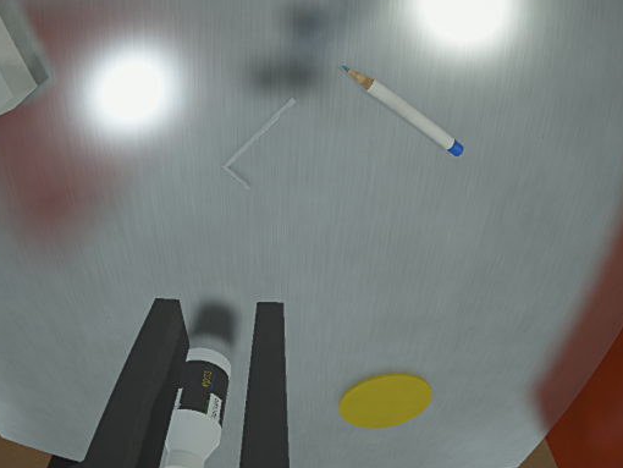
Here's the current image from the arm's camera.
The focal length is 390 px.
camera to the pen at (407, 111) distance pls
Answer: 23.2 centimeters
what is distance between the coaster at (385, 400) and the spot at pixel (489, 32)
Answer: 35.4 centimeters
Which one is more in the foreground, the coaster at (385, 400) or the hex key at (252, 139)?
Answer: The hex key
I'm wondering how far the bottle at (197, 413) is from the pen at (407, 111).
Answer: 27.2 centimeters
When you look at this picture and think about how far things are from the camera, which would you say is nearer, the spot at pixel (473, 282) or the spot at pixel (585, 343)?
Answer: The spot at pixel (473, 282)
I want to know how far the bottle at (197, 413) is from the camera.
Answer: 28.6 centimeters
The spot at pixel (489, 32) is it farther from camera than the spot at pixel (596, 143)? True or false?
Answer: False
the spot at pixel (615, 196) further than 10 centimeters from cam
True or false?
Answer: True
